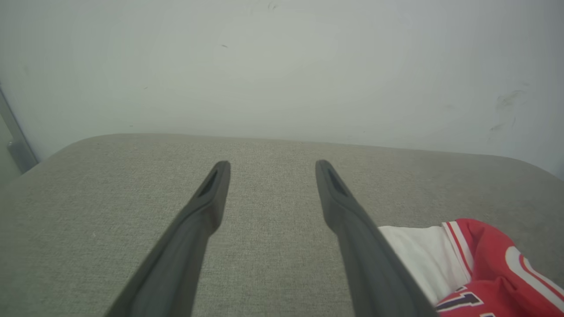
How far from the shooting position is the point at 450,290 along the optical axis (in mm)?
206

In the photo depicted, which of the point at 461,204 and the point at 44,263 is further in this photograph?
the point at 461,204

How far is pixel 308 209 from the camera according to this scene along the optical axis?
0.922 feet

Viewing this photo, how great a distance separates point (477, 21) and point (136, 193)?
81.8cm

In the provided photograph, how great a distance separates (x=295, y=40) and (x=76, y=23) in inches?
19.75

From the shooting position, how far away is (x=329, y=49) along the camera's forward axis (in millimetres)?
522

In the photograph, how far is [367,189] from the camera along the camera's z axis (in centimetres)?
32.9

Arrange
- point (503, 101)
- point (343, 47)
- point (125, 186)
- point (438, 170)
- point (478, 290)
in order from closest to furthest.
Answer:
point (478, 290), point (125, 186), point (438, 170), point (343, 47), point (503, 101)

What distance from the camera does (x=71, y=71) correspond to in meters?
0.509

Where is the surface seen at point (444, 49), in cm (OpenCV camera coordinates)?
(42.6, -26.6, 53.7)

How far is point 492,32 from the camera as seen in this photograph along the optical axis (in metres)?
0.520

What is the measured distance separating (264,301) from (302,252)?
2.39 inches

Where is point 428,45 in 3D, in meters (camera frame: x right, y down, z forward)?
(0.377, -0.272, 0.530)

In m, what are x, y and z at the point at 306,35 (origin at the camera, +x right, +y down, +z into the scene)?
(0.064, -0.275, 0.505)

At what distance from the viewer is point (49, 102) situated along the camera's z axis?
54.4cm

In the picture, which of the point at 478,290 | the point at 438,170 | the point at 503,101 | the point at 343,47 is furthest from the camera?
the point at 503,101

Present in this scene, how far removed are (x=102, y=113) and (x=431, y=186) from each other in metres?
0.780

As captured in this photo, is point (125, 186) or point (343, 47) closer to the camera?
point (125, 186)

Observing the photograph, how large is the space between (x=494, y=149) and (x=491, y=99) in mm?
205

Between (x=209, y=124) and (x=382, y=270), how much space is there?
0.599 meters

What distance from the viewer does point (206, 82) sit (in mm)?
545

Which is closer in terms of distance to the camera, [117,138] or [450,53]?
[117,138]

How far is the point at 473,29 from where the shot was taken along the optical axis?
1.691 ft
